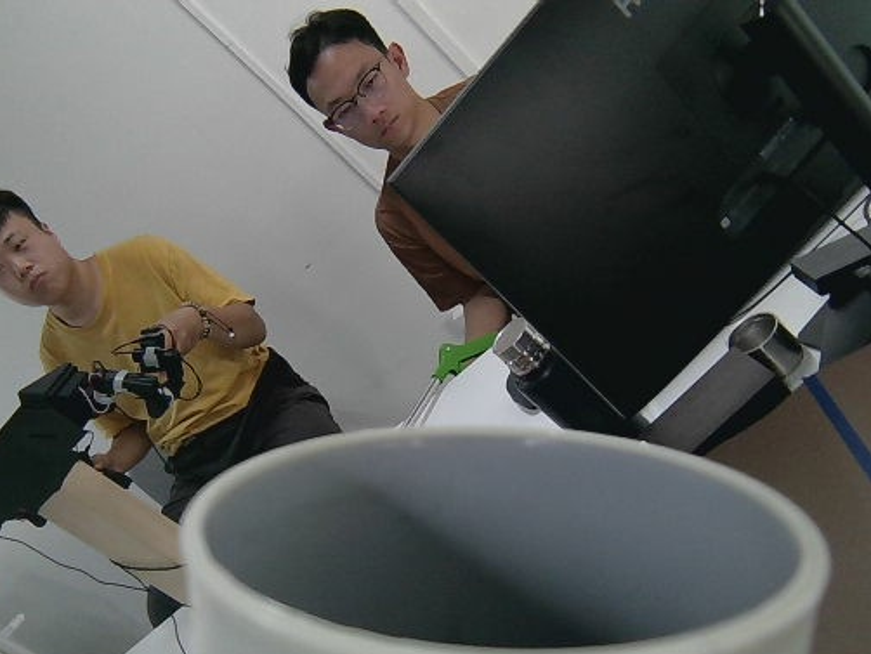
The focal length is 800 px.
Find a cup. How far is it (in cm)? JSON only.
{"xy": [467, 628], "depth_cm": 14.5}
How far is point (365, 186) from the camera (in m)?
2.530
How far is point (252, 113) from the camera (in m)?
2.422
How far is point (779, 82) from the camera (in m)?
0.666
